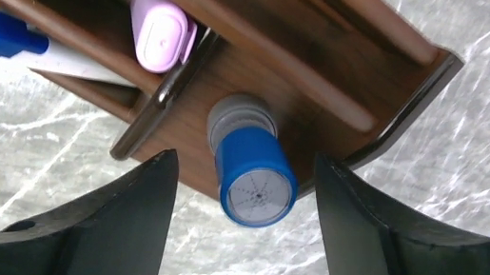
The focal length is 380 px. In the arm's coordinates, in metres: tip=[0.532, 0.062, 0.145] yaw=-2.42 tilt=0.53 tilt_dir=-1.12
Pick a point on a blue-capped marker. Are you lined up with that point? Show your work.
Blue-capped marker: pixel (257, 181)
Going straight down, the gripper lands at: (243, 158)
Offset right in the image ≈ 0.003 m
Offset up in the image ≈ -0.001 m
Image right, in the arm's axes = (cos(yaw), sin(yaw)) = (cos(-2.42), sin(-2.42)) = (-0.751, -0.661)
Image up, in the arm's axes = (-sin(yaw), cos(yaw)) = (0.661, -0.751)
Move = offset right × image right + offset up × image up = 0.003 × (-0.751, -0.661) + (-0.001) × (0.661, -0.751) = (-0.003, -0.001) m
Target = tip + move = (0.532, 0.062) + (-0.003, -0.001) = (0.529, 0.061) m
Length of the move = √((-0.003)² + (-0.001)²) = 0.003 m
Lined up (within 0.02 m)? 0.003 < 0.02, so yes
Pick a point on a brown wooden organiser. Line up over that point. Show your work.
Brown wooden organiser: pixel (343, 71)
Going straight down, the gripper lands at: (243, 158)
Offset right in the image ≈ 0.057 m
Offset up in the image ≈ 0.021 m
Image right, in the arm's axes = (cos(yaw), sin(yaw)) = (cos(-2.42), sin(-2.42)) = (-0.751, -0.661)
Image up, in the arm's axes = (-sin(yaw), cos(yaw)) = (0.661, -0.751)
Move = offset right × image right + offset up × image up = 0.057 × (-0.751, -0.661) + 0.021 × (0.661, -0.751) = (-0.029, -0.053) m
Target = tip + move = (0.532, 0.062) + (-0.029, -0.053) = (0.503, 0.009) m
Length of the move = √((-0.029)² + (-0.053)²) = 0.060 m
Lined up before the move (within 0.02 m)? 0.060 ≥ 0.02, so no
